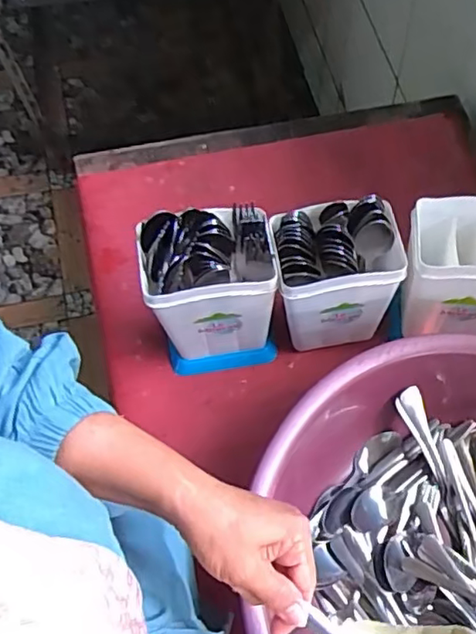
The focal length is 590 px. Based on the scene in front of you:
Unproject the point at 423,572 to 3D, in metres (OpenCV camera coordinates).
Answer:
(0.185, 0.256, 0.544)

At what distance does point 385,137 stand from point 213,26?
44.98 inches

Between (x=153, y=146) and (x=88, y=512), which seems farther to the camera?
(x=153, y=146)

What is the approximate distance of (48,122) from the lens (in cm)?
174.9

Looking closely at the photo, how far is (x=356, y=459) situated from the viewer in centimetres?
61.0

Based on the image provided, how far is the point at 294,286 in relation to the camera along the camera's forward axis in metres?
0.55

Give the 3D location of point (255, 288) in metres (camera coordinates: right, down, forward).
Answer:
(0.020, -0.023, 0.550)

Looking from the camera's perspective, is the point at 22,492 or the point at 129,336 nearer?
the point at 22,492

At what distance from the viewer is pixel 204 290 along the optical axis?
543mm

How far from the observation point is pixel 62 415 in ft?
1.24

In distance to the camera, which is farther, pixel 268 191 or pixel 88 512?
pixel 268 191

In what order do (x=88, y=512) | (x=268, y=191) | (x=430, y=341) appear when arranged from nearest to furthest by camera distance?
(x=88, y=512) → (x=430, y=341) → (x=268, y=191)

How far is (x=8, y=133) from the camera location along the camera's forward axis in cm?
179.4

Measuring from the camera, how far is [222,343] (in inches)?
25.97

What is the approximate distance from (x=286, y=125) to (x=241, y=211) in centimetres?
33.1

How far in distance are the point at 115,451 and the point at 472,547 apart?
0.39 meters

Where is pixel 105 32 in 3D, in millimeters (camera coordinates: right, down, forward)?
(-375, -842, 1958)

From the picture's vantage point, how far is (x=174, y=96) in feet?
6.14

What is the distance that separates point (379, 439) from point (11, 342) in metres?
0.38

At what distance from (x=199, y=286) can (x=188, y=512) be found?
23.9 centimetres

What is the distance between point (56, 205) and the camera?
5.510ft

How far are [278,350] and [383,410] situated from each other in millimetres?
149

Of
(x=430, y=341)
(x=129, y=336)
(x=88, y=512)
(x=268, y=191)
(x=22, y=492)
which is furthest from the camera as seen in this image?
(x=268, y=191)
